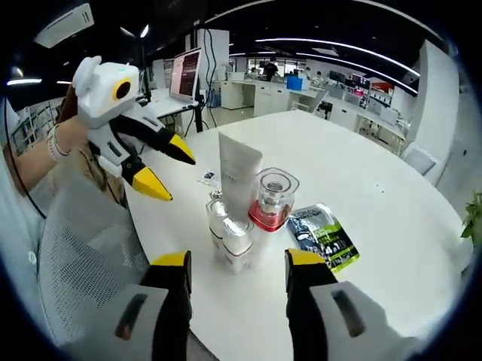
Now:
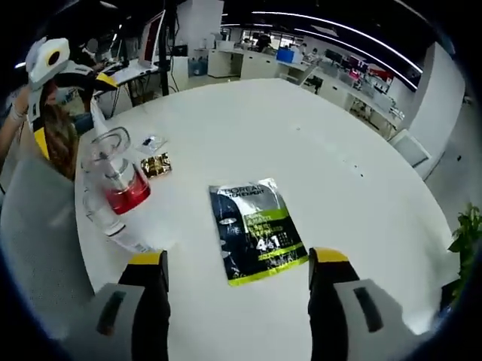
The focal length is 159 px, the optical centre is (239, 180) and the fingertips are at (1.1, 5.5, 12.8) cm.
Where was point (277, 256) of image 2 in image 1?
[340, 256]
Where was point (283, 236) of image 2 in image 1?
[341, 242]
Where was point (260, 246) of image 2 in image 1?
[328, 251]
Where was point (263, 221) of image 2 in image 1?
[325, 233]
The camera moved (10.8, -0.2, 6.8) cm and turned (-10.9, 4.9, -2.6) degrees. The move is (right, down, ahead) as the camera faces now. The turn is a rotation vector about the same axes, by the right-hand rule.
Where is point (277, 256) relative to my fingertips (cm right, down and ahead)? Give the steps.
In image 1: (340, 256)
Lens distortion: too large to triangulate
Estimated depth ~ 19.7 cm
Right of the camera ~ 5.3 cm
Down from the camera ~ 10.4 cm
Offset = (right, down, depth) - fingertips = (5.3, 10.4, 19.7) - (1.1, 5.5, 12.8) = (4.2, 4.9, 6.9) cm
Between the fingers? no
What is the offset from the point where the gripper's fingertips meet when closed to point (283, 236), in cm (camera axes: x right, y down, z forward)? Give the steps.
In image 1: (341, 242)
Lens distortion: too large to triangulate
Estimated depth ~ 21.8 cm
Right of the camera ~ 6.5 cm
Down from the camera ~ 8.2 cm
Offset = (right, down, depth) - fingertips = (6.5, 8.2, 21.8) - (1.1, 5.5, 12.8) = (5.4, 2.7, 9.0) cm
Between the fingers? no
